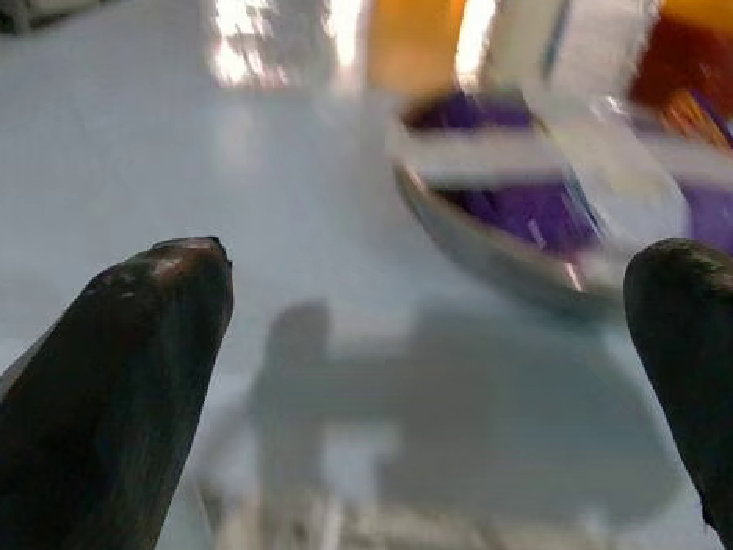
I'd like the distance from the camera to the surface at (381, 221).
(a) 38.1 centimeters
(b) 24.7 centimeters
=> b
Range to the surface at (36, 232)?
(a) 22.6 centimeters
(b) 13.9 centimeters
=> a
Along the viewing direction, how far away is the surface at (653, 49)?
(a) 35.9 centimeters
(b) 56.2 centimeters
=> a
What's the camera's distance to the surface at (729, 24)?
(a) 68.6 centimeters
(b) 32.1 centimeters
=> b
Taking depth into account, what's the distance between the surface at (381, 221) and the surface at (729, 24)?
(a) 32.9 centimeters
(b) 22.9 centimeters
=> b
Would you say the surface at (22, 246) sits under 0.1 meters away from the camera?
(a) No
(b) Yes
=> a
